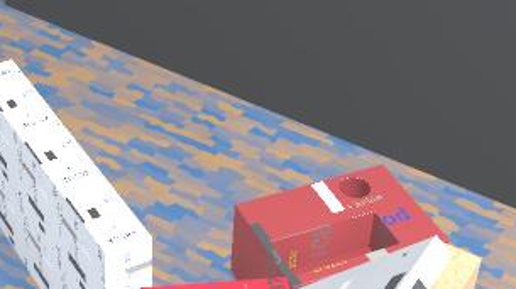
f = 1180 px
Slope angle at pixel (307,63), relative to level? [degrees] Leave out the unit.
90
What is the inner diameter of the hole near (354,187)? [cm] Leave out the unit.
2.6
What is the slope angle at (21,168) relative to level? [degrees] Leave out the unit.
90
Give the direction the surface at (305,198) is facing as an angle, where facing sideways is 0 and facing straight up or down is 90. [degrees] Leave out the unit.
90
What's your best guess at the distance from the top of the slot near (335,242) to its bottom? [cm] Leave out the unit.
3.9
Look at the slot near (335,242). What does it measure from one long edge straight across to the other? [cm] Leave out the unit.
4.1
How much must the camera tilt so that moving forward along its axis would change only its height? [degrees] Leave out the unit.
52
